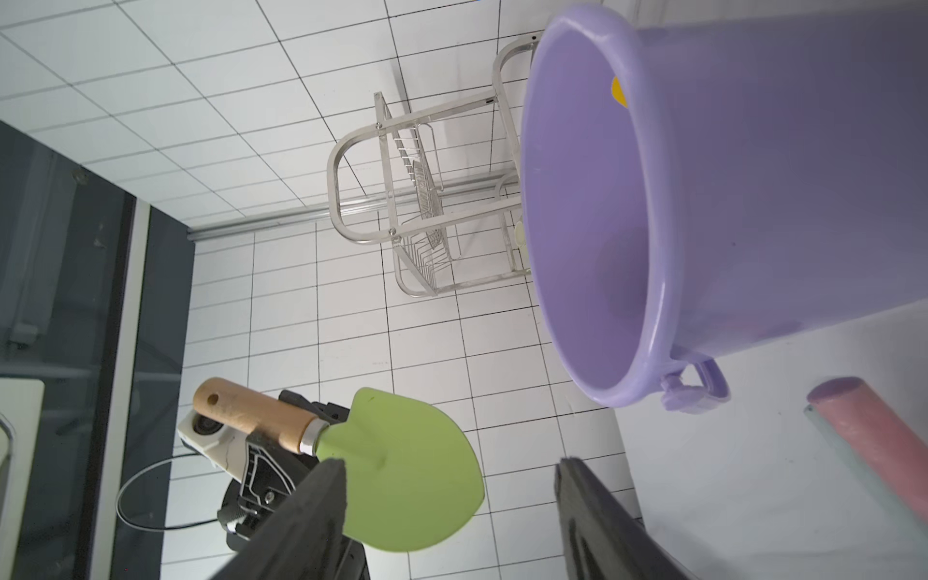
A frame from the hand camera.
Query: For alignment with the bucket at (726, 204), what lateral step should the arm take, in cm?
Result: 9.7 centimetres right
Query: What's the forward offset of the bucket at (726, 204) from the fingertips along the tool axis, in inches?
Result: About 2.1 inches
